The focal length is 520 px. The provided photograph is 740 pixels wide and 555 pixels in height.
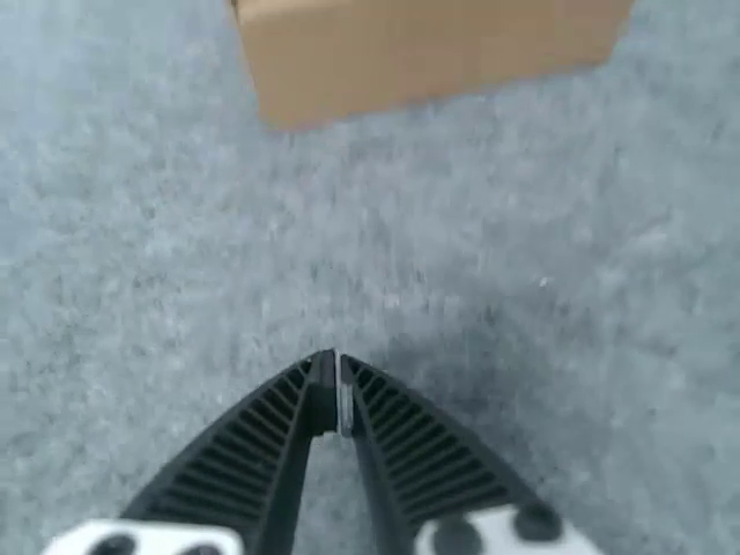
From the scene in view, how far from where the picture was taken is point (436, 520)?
3.04 inches

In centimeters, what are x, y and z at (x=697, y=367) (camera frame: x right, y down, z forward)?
(11.9, 3.2, 18.8)

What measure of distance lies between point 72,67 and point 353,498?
28.5 centimetres

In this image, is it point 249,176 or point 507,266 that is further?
point 249,176

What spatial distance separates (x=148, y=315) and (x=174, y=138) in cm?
10.2

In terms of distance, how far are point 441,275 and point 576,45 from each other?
149 mm

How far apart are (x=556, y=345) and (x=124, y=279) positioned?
0.577 feet

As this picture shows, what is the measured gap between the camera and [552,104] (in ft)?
0.875

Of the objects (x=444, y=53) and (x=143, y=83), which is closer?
(x=444, y=53)

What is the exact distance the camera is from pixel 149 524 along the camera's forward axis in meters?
0.076

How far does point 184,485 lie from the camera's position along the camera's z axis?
0.286ft

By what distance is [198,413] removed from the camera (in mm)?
187

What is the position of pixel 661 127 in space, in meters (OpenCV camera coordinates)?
(0.143, -0.073, 0.254)

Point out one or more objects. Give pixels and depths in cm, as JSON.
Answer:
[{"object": "box", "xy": [428, 52], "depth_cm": 24.7}]

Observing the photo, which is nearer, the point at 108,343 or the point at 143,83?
the point at 108,343

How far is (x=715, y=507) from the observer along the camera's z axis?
6.43 inches

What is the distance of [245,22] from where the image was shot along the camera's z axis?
8.34 inches

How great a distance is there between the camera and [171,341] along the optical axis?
7.99 inches
